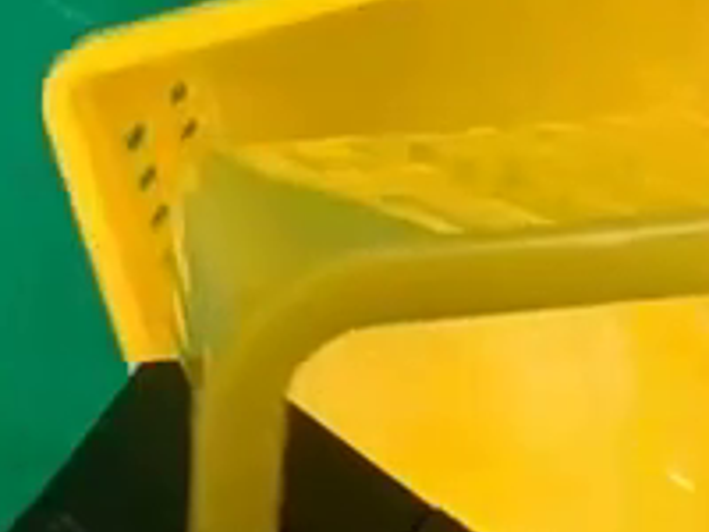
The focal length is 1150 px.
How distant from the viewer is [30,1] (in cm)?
22.9

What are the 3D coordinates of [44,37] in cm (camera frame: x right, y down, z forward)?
(-6.4, -4.8, 23.2)

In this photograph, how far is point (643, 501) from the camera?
18.2 cm

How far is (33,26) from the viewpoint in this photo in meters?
0.231

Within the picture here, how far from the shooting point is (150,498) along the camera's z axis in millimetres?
75

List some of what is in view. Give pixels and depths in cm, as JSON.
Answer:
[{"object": "yellow basket", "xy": [639, 242], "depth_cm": 7.2}]

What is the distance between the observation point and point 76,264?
0.250 m

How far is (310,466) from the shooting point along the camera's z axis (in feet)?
0.274

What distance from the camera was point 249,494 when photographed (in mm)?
74

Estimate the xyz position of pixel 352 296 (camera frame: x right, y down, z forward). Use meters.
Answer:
(0.000, 0.002, 0.070)

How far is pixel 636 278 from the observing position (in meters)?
0.072
